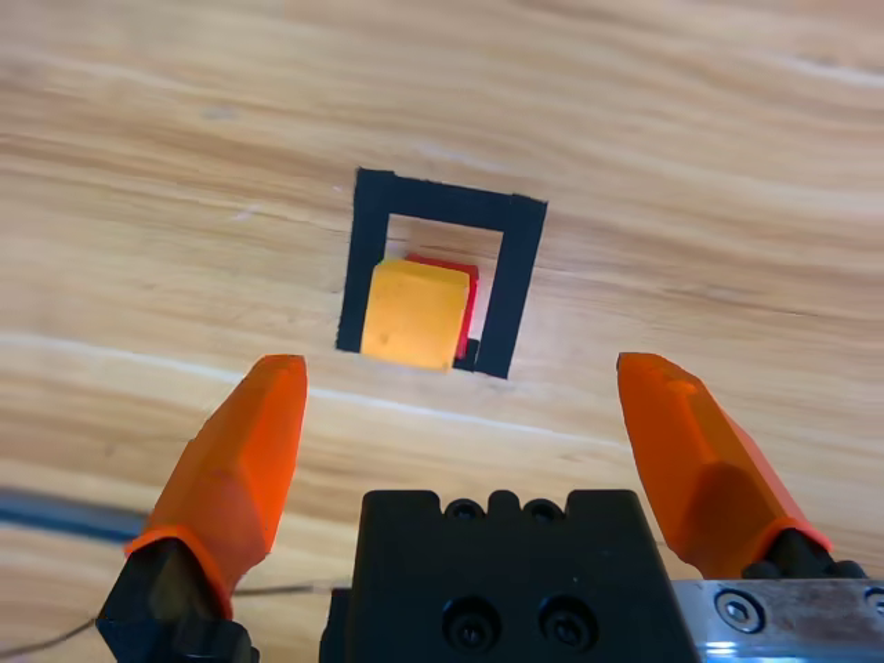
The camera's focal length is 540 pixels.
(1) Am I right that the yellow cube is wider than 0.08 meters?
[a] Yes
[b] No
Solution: b
